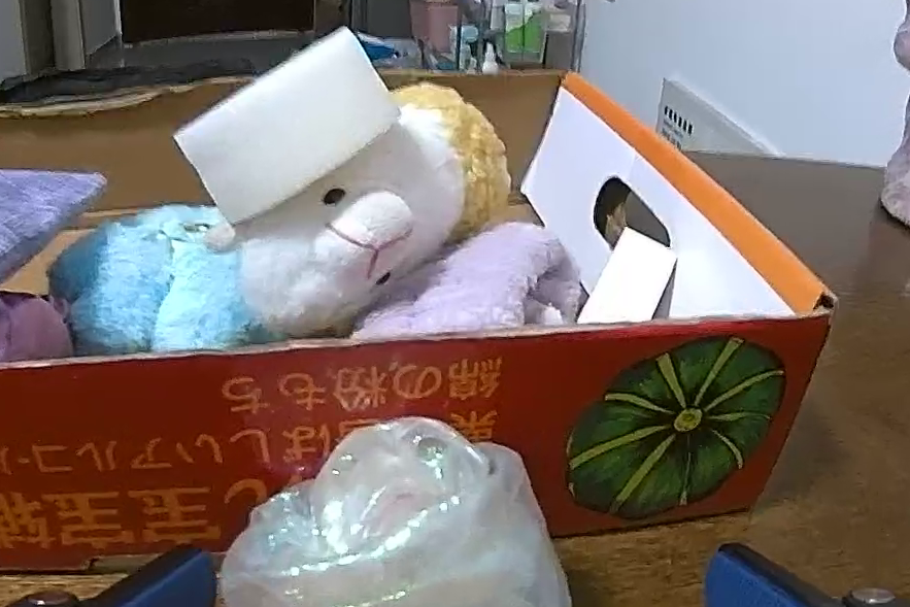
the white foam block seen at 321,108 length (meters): 0.057
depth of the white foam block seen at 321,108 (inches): 7.6
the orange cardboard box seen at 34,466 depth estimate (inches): 6.1
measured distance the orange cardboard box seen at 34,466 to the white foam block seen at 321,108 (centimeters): 11.5
